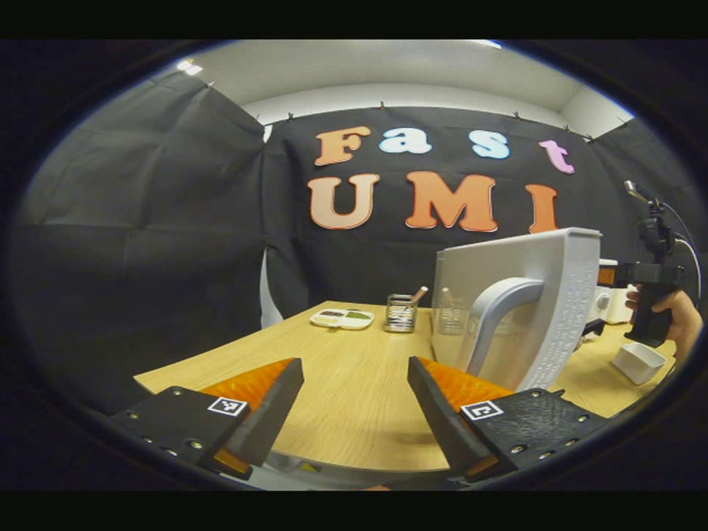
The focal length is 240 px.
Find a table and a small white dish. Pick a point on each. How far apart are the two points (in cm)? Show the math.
Table: at (353, 412), depth ≈ 23.8 cm
Small white dish: at (342, 318), depth ≈ 62.9 cm
Offset across the image ≈ 5.6 cm
Depth offset = 62.9 − 23.8 = 39.1 cm
Total distance = √(offset across the image² + depth offset²) = √(5.6² + 39.1²) = 39.5 cm
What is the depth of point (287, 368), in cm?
12.7
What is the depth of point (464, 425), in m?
0.06
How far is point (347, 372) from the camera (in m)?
0.35
